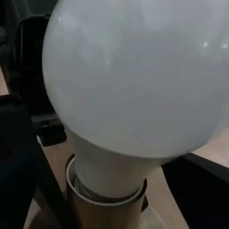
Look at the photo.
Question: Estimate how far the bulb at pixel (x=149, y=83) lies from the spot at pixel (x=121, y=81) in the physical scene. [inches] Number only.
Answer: 0.3

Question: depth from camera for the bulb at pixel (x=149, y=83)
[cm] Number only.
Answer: 5.5

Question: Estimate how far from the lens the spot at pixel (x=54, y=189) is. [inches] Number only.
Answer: 4.2

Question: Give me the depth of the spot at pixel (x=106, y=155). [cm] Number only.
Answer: 6.8

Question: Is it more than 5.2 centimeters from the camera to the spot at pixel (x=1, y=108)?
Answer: Yes

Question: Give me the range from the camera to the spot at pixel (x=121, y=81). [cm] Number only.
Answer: 5.5

